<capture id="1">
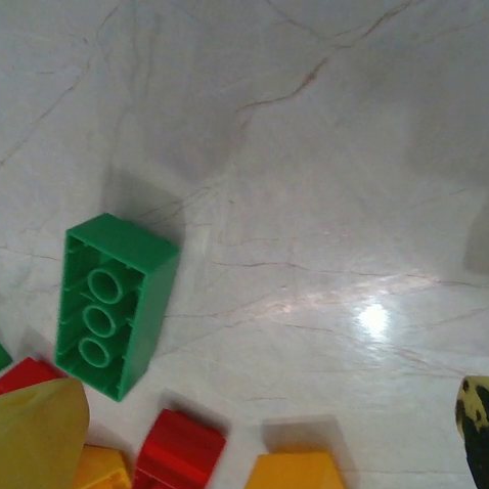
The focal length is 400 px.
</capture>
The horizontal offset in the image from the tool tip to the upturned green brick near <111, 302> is 5cm left.
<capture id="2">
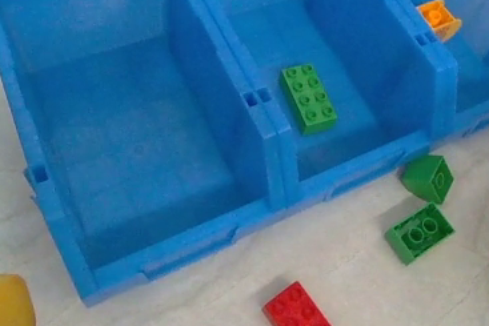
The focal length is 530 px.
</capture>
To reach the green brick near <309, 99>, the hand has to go right.
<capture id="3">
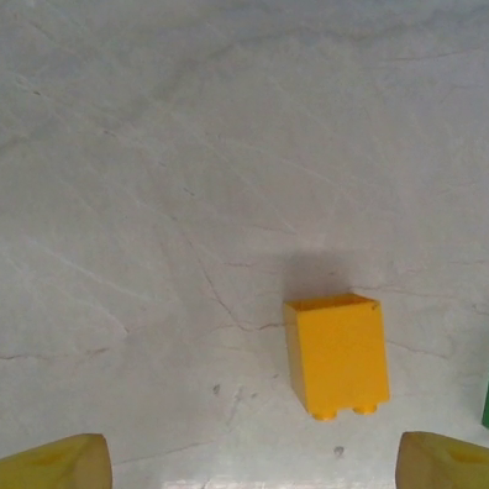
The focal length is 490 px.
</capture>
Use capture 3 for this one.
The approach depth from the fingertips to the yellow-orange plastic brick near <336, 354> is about 8cm.
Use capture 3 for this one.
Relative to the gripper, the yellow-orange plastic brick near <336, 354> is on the right.
